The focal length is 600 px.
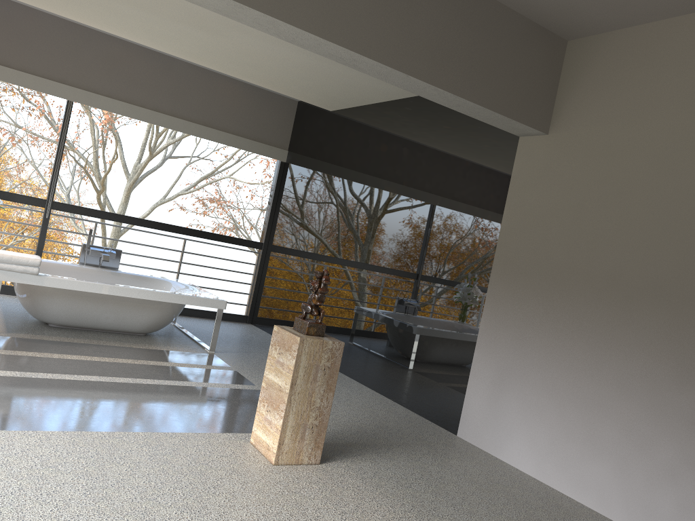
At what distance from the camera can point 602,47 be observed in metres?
4.06

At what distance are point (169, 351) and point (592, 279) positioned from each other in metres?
3.57

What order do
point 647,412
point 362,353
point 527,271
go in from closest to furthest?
1. point 647,412
2. point 527,271
3. point 362,353

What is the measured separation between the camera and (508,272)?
174 inches

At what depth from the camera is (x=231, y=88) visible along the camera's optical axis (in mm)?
7424

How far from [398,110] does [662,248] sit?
10.2ft

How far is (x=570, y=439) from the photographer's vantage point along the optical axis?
3758 millimetres

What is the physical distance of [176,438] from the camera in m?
3.31

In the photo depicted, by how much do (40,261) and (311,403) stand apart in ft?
9.28

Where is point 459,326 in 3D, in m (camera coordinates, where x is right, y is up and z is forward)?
(0.88, -0.57, 4.73)

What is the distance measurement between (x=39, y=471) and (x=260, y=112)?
576cm

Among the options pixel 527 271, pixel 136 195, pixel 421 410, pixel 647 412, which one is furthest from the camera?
pixel 136 195

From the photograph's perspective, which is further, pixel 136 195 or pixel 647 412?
pixel 136 195

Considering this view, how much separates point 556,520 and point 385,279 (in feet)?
9.15

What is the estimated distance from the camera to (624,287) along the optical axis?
3634 mm

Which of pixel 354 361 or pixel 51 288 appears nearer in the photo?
pixel 51 288

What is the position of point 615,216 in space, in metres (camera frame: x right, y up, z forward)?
(1.67, 0.24, 3.76)

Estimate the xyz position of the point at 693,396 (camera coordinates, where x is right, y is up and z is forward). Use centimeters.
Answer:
(184, -75, 320)

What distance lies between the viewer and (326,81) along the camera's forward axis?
5.87 m

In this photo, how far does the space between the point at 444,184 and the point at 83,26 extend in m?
4.32

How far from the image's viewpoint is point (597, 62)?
4.07 meters

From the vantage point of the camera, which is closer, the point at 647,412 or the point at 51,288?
the point at 647,412

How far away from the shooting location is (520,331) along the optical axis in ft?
13.9
